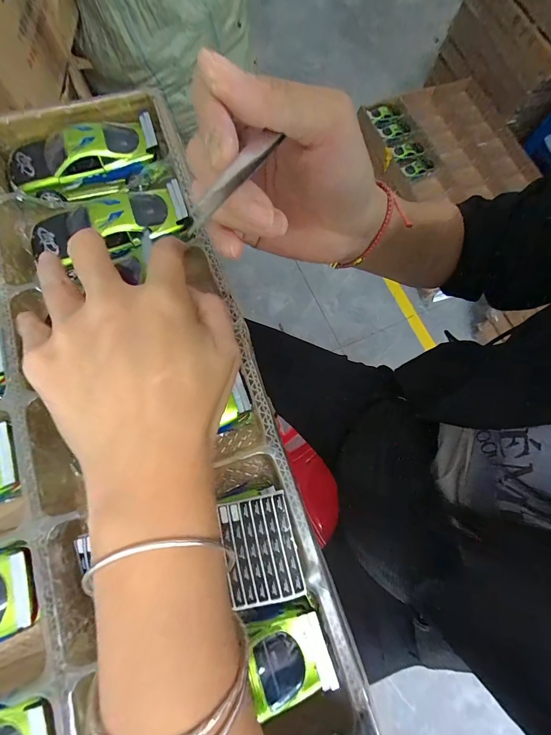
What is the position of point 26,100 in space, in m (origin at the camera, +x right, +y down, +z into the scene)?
(-0.389, -0.418, 0.502)

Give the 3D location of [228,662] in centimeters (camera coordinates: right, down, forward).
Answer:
(-1.7, 10.9, 11.8)

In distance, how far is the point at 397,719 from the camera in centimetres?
85.2

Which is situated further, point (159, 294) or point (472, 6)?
point (472, 6)

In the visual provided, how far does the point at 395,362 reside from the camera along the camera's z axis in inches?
43.71

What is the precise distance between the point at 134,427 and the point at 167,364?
29 mm

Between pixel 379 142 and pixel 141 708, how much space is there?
1317 mm

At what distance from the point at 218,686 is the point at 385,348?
1070 mm

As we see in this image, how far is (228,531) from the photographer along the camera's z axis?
191mm

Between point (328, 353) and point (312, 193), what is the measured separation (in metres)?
0.404

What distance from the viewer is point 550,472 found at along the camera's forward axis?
21.2 cm

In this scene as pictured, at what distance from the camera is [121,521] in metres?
0.123

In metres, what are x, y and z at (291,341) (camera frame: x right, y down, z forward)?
(0.029, -0.046, 0.569)

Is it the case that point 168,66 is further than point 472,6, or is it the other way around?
point 472,6

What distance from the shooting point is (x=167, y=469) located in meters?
0.132

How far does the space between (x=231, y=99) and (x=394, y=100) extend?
1.320 m

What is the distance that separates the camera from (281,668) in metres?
0.195

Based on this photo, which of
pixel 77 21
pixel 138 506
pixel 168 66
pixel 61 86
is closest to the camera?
pixel 138 506

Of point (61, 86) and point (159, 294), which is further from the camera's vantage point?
point (61, 86)

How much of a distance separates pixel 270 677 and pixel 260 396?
16.6cm

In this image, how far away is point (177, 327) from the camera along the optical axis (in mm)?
145

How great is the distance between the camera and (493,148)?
1.097 m

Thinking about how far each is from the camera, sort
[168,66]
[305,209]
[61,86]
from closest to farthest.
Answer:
1. [305,209]
2. [61,86]
3. [168,66]
